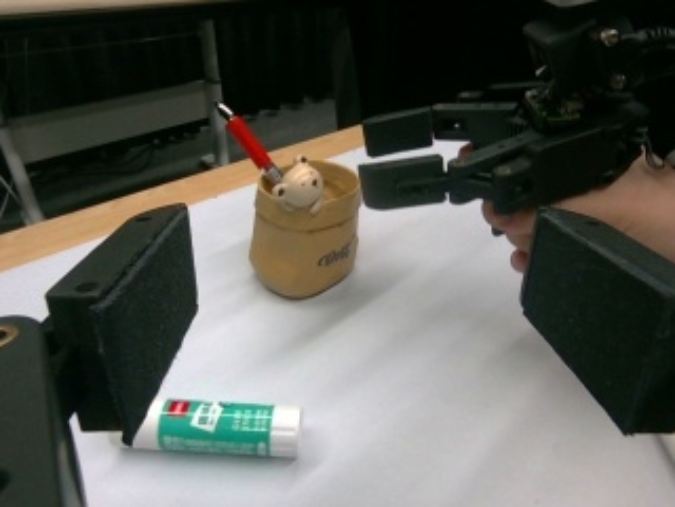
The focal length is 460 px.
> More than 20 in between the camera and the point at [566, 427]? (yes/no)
no
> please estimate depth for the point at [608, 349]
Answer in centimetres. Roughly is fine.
Approximately 8 cm.
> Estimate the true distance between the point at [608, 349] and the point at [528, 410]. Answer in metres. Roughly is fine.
Close to 0.21 m.
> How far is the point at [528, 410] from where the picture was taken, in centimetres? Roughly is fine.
It's roughly 27 cm from the lens.
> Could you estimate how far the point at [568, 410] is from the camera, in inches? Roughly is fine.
Roughly 11 in from the viewpoint.
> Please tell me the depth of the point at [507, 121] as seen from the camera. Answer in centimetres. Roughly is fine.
Close to 25 cm.
